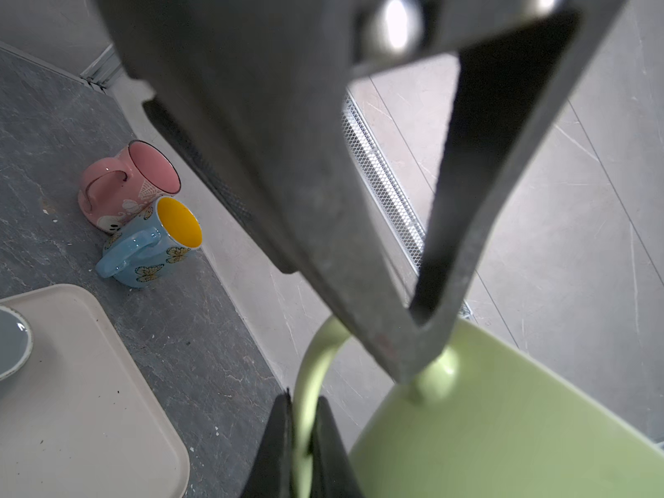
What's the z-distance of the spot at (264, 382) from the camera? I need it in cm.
Estimated at 57.4 centimeters.
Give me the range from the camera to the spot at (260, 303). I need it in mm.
I'd say 642 millimeters.
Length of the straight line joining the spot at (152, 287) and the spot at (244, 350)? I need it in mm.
About 226 millimeters, straight-line.
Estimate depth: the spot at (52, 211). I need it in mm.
331 millimeters, roughly.
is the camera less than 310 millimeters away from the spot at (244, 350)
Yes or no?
no
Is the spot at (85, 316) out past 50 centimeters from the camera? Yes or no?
no
